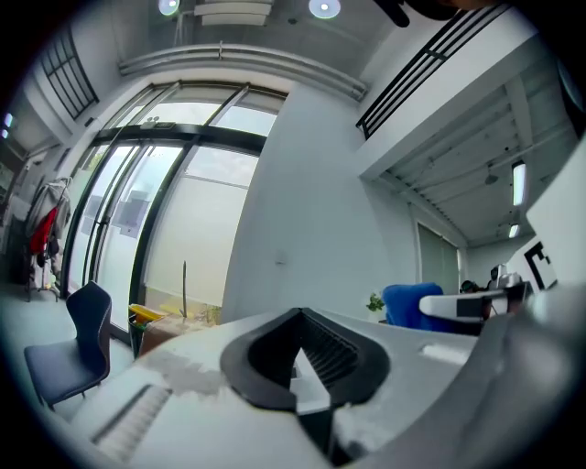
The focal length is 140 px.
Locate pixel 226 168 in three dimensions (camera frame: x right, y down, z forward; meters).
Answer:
(-0.796, -0.787, 1.364)

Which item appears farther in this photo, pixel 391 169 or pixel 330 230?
pixel 391 169

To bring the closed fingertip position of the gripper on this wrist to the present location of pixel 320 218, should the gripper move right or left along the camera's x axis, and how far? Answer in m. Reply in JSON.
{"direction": "right", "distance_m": 0.199}

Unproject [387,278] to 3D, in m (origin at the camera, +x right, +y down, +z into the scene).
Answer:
(0.976, 0.445, 1.313)

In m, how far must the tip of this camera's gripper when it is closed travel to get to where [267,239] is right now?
0.94

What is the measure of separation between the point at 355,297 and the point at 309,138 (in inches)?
68.63

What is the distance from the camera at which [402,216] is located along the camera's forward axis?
1640 millimetres

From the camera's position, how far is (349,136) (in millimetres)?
1665

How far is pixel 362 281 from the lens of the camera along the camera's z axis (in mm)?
1199

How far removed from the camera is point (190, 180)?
121.0 centimetres

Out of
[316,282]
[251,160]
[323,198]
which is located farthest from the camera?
[251,160]

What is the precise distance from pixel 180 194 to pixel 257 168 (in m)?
0.88

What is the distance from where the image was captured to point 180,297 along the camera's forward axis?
3.225 feet

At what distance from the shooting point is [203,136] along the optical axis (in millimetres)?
1260

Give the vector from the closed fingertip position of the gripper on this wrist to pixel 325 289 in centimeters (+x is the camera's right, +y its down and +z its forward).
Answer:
(22.0, 37.0, 96.2)

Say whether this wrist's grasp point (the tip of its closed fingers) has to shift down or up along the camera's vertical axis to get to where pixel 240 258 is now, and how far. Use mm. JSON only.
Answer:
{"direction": "down", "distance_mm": 93}

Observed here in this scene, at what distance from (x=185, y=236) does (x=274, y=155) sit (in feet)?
3.76

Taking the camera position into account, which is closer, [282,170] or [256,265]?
[256,265]

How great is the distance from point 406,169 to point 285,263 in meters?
1.94

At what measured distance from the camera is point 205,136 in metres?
1.26

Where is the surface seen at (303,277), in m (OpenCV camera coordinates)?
(0.047, 0.303, 1.042)

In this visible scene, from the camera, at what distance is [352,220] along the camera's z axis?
1313 millimetres

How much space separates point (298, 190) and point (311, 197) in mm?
129

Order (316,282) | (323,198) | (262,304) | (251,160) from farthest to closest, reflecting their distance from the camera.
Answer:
(251,160) → (323,198) → (316,282) → (262,304)

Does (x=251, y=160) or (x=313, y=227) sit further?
(x=251, y=160)

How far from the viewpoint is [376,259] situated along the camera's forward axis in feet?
4.31

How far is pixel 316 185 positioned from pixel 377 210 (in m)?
0.81
